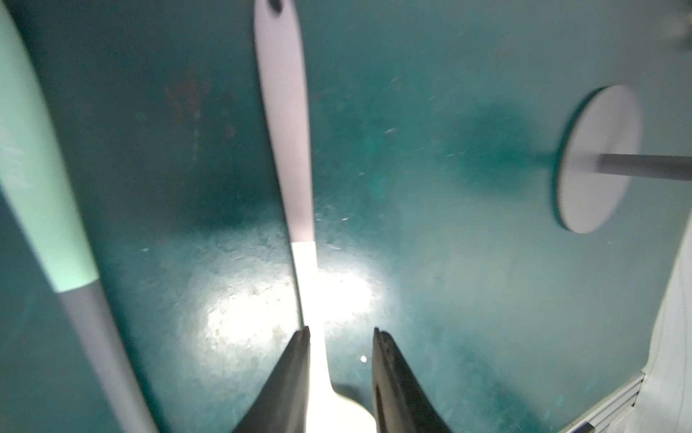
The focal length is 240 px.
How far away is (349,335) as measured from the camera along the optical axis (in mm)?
170

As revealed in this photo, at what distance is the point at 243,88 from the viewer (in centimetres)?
11.3

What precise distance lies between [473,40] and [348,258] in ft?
0.51

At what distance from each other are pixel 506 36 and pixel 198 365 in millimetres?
274

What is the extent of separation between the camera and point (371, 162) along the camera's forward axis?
14.7 cm

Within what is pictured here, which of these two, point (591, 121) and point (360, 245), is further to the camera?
point (591, 121)

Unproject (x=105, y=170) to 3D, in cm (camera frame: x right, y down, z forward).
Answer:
(-9.7, -1.5, 10.0)

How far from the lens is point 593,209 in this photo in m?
0.26

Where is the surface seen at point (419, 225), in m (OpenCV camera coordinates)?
(0.055, 0.010, 0.173)

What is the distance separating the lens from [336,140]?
13.5 centimetres

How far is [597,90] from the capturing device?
0.22 metres

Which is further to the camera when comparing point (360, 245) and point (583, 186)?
point (583, 186)

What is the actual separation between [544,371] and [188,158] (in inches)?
17.08

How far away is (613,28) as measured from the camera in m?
0.21

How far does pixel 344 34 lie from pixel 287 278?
0.13 m

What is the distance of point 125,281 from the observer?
0.363 feet

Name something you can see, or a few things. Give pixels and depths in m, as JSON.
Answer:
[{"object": "cream spatula", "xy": [284, 131], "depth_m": 0.121}]

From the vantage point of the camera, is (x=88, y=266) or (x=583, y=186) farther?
(x=583, y=186)
